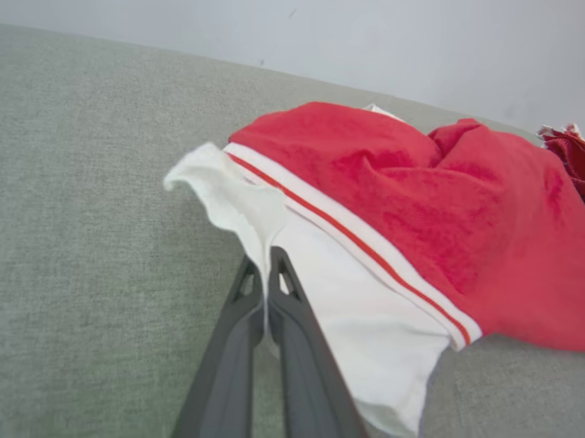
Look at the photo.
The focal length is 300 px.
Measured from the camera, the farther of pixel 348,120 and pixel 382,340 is pixel 348,120.
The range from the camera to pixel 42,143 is 14.3 cm.
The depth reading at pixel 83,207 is 12.8 cm.
